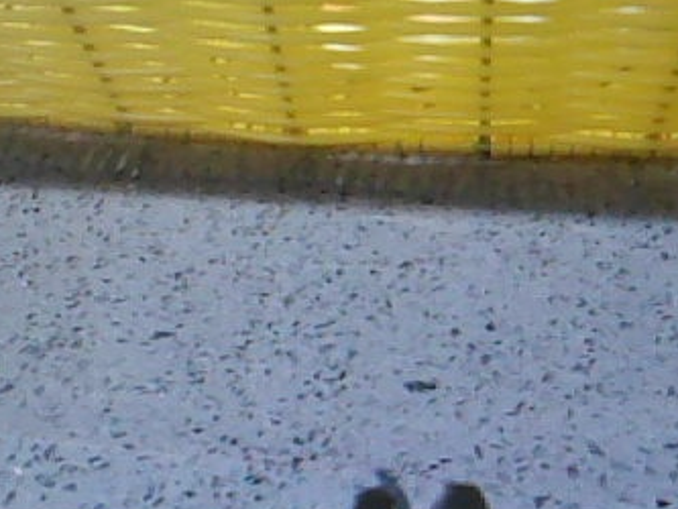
(1) need distance the yellow basket at pixel (424,45) to the surface at (206,503)
(in mm) Reply in plain English.
Solution: About 105 mm, straight-line.
(2) What's the camera depth reading for the yellow basket at pixel (424,45)? (in mm) Reply in plain English.
Solution: Maybe 214 mm.
(3) I want to know how far the surface at (532,66) is from the camera. (in mm) Reply in plain English.
Solution: It's 214 mm away.
(4) Can you see whether the surface at (206,503) or the surface at (104,133) is farther from the camera? Reply in plain English.
Solution: I'd go with the surface at (104,133).
